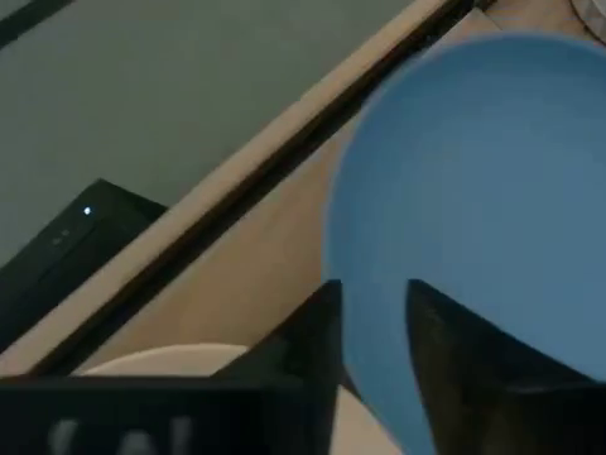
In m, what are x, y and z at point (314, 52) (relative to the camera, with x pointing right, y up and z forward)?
(0.032, 0.443, 1.037)

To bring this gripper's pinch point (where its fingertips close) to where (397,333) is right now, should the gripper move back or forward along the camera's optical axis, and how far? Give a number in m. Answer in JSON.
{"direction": "forward", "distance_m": 0.066}

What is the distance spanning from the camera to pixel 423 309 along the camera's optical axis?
0.085m

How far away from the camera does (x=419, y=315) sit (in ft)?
0.290

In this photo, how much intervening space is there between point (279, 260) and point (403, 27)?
0.153 m

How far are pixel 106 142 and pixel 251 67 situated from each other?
0.380 metres

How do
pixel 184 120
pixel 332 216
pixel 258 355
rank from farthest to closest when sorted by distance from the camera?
pixel 184 120, pixel 332 216, pixel 258 355

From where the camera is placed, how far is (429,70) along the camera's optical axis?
178mm

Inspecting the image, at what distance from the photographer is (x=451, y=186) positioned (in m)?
0.198

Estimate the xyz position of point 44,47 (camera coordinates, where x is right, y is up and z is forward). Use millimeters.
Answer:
(-592, 416, 1002)

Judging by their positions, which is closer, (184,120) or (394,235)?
(394,235)

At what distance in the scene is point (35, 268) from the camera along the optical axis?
20.9 cm

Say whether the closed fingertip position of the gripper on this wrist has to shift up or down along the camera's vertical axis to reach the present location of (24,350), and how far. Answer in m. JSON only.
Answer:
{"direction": "down", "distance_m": 0.031}

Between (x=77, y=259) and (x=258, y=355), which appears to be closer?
(x=258, y=355)

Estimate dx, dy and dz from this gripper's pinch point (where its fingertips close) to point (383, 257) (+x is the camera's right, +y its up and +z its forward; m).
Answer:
(0.016, 0.006, 0.076)

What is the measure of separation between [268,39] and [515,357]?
3.614ft

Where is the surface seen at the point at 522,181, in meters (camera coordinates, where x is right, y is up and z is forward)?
(0.115, 0.024, 0.204)

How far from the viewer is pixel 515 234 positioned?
7.96 inches

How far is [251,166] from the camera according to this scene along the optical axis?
0.214 meters

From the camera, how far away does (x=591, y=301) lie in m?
0.197

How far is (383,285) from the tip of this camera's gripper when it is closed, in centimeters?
7.4

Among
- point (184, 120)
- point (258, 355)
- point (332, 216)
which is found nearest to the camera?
point (258, 355)

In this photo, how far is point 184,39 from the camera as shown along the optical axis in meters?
1.028

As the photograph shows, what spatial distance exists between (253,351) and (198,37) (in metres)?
1.106

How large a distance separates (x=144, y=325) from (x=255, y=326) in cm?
5.0

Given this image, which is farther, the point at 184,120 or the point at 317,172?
the point at 184,120

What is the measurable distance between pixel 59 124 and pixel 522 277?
3.428ft
